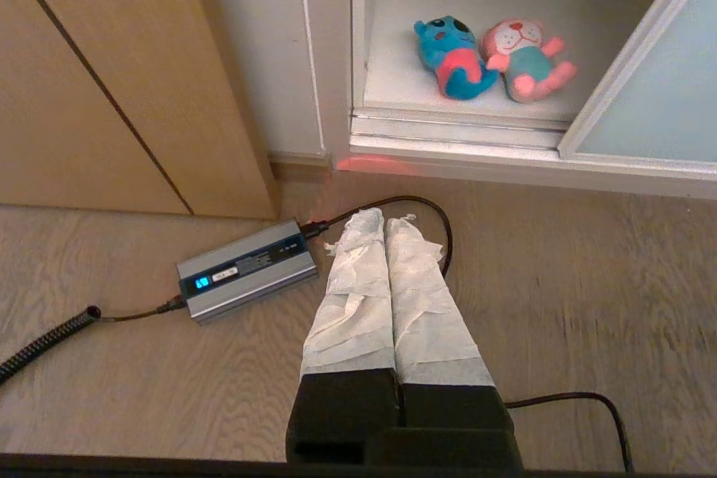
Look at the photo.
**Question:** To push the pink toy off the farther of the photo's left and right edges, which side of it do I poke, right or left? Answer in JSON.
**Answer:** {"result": "right"}

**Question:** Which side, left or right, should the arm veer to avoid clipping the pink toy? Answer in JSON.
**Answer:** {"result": "left"}

